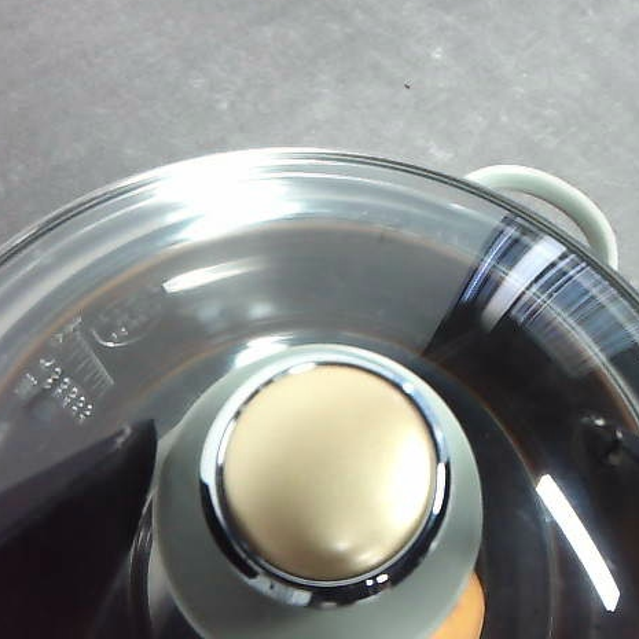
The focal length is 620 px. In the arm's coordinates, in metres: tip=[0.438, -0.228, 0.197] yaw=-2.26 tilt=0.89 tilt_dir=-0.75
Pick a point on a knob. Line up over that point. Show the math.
Knob: pixel (333, 481)
Spot straight below the gripper: (368, 436)
Gap right in the image ≈ -0.007 m
Gap up in the image ≈ -0.014 m
Image right, in the arm's axes = (cos(yaw), sin(yaw)) = (cos(-2.26), sin(-2.26)) = (-0.636, -0.772)
Image up, in the arm's axes = (-sin(yaw), cos(yaw)) = (0.772, -0.636)
Move = gap right × image right + gap up × image up = -0.007 × (-0.636, -0.772) + (-0.014) × (0.772, -0.636) = (-0.006, 0.014) m
New position = tip + move = (0.438, -0.228) + (-0.006, 0.014) = (0.432, -0.214) m
Length of the move = √((-0.006)² + 0.014²) = 0.015 m
Already lined up (within 0.02 m)? 0.015 < 0.02, so yes
